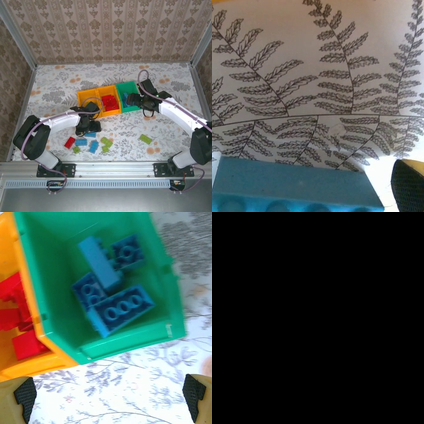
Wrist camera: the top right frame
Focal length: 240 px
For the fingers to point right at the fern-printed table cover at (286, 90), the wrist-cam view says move up.
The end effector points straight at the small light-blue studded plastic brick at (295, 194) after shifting 1mm to the right and 3mm down.
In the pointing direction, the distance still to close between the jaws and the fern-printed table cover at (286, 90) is 8mm.
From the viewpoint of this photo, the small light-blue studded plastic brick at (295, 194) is 88mm away.
